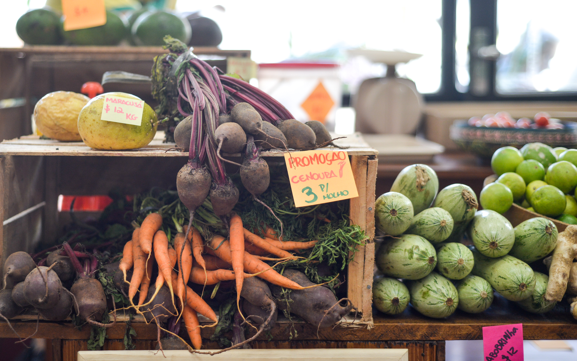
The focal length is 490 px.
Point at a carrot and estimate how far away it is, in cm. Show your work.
Position in the image: (252, 264)
Endpoints: (210, 241), (303, 289)
Apparent size = √((303 - 210)² + (289 - 241)²) = 105 px
Actual size ≈ 15.4 cm
Depth = focal length · actual size / apparent size = 490 · 15.4 / 105 = 71.9 cm
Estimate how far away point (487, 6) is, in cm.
160.7
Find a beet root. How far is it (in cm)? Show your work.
Position in the image: (311, 301)
Endpoints: (245, 279), (341, 317)
Apparent size = √((341 - 245)² + (317 - 279)²) = 103 px
Actual size ≈ 14.4 cm
Depth = focal length · actual size / apparent size = 490 · 14.4 / 103 = 68.5 cm
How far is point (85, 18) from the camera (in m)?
0.99
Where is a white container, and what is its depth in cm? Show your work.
Position in the image: (304, 89)
Endpoints: (258, 71), (340, 103)
Apparent size = √((340 - 258)² + (103 - 71)²) = 88 px
Actual size ≈ 21.3 cm
Depth = focal length · actual size / apparent size = 490 · 21.3 / 88 = 118.6 cm
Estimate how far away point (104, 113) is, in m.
0.70
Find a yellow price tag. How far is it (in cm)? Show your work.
Position in the image: (320, 177)
Endpoints: (288, 172), (354, 182)
Apparent size = √((354 - 288)² + (182 - 172)²) = 67 px
Actual size ≈ 9.3 cm
Depth = focal length · actual size / apparent size = 490 · 9.3 / 67 = 68.0 cm
